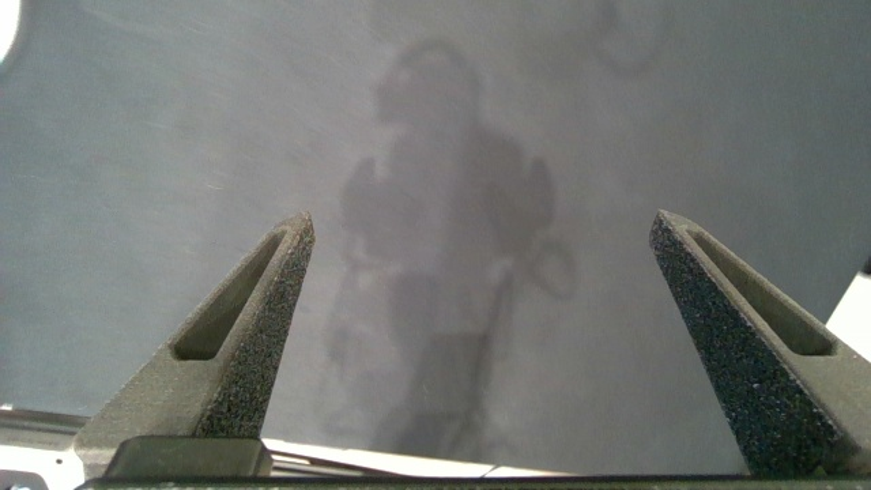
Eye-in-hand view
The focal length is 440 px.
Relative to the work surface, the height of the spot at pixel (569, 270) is 0 mm.
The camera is 272 mm above the work surface.
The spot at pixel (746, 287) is 188 mm above the work surface.
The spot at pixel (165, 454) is 224 mm above the work surface.
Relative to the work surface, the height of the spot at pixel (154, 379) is 210 mm.
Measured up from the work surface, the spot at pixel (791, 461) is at 218 mm.
